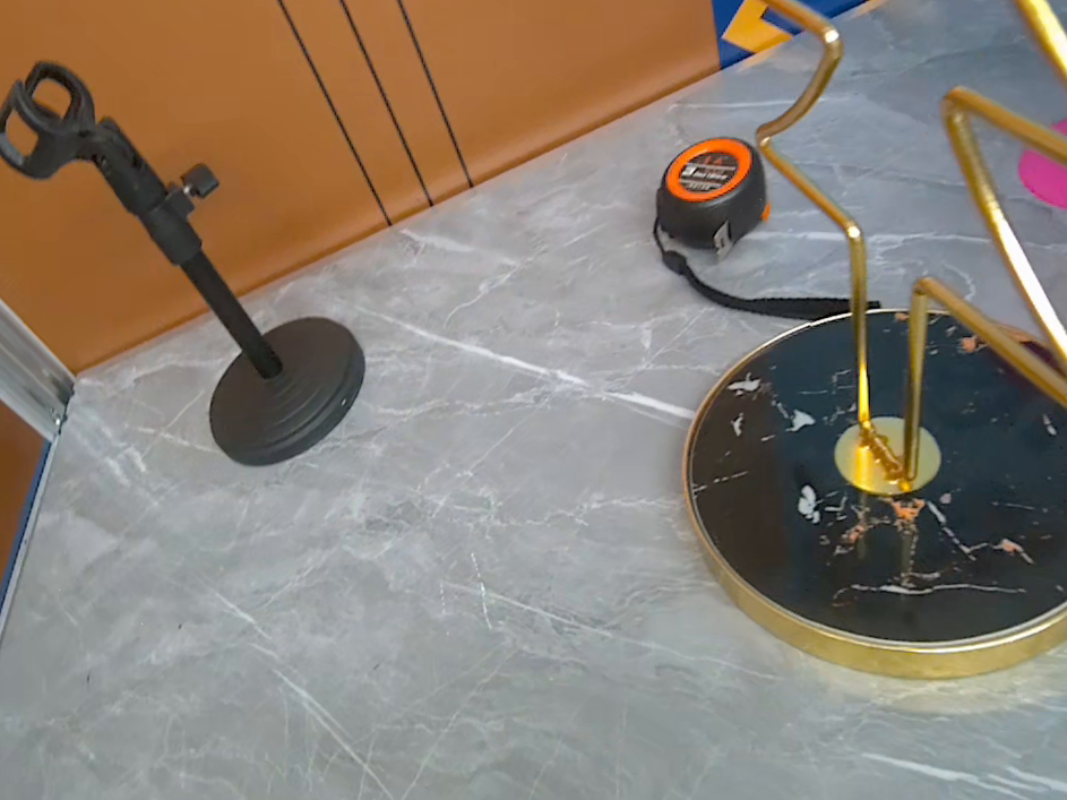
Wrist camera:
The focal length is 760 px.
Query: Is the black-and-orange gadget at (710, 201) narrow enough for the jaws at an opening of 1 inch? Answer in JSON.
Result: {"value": false}
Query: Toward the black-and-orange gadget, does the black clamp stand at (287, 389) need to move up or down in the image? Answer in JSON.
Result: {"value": "up"}
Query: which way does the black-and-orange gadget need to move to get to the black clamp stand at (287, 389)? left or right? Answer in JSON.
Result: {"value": "left"}
